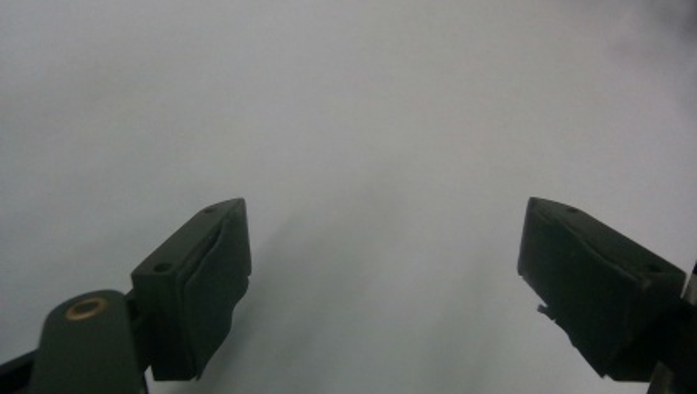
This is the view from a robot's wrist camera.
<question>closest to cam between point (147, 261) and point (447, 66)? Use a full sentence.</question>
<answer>Looking at point (147, 261) and point (447, 66), what sits nearer the lens is point (147, 261).</answer>
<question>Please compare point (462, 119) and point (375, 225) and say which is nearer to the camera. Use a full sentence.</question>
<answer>Of point (462, 119) and point (375, 225), the one in front from the camera's view is point (375, 225).</answer>
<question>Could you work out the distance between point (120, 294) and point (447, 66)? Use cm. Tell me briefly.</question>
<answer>The Euclidean distance from point (120, 294) to point (447, 66) measures 17.9cm.</answer>
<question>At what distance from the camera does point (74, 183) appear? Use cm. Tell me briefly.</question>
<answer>The camera depth at point (74, 183) is 12.4cm.</answer>
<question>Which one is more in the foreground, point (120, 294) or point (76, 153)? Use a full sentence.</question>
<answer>Between point (76, 153) and point (120, 294), the nearer to the camera turns out to be point (120, 294).</answer>
